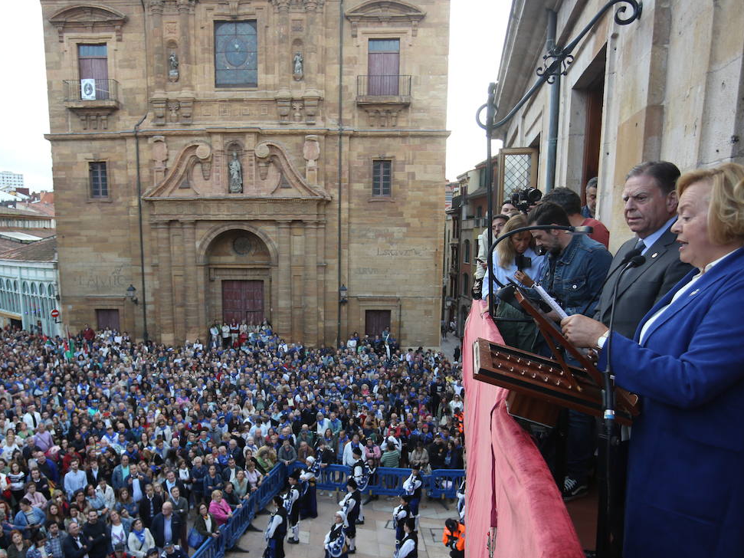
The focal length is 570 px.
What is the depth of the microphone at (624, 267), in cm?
251.4
